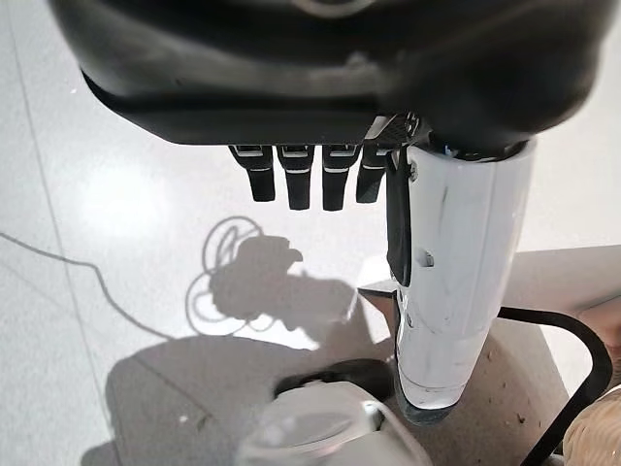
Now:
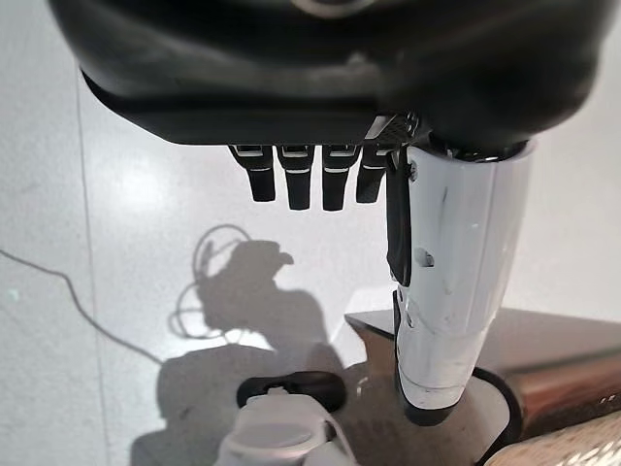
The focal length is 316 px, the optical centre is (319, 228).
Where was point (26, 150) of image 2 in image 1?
out of view
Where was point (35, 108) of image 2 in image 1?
out of view
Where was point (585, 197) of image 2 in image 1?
out of view
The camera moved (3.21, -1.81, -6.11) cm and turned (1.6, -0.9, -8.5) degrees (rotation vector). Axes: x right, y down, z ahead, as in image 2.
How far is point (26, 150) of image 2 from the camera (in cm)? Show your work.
Match in image 1: out of view, so can't triangulate
Estimated depth: about 34.6 cm
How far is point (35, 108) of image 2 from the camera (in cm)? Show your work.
Match in image 1: out of view, so can't triangulate
Estimated depth: about 34.2 cm
